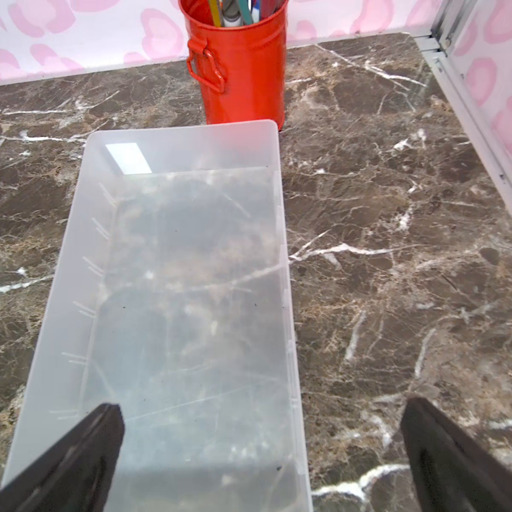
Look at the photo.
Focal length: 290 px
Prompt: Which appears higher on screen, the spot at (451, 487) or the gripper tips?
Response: The gripper tips.

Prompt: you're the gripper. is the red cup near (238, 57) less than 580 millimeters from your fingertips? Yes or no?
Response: Yes.

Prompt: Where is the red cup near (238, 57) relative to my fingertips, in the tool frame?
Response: Left 17 millimeters / up 120 millimeters / forward 219 millimeters.

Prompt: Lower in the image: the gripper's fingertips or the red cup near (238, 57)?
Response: The gripper's fingertips.

